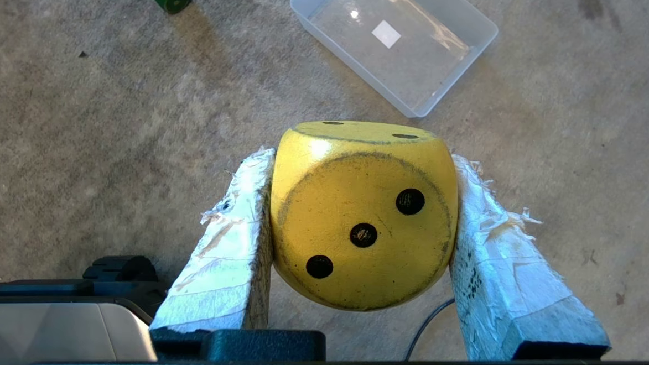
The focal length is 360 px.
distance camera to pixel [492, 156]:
58.6 centimetres
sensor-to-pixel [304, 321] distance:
59.2 centimetres
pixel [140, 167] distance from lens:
60.2 centimetres
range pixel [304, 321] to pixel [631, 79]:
68.0 centimetres
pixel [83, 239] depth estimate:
60.3 centimetres
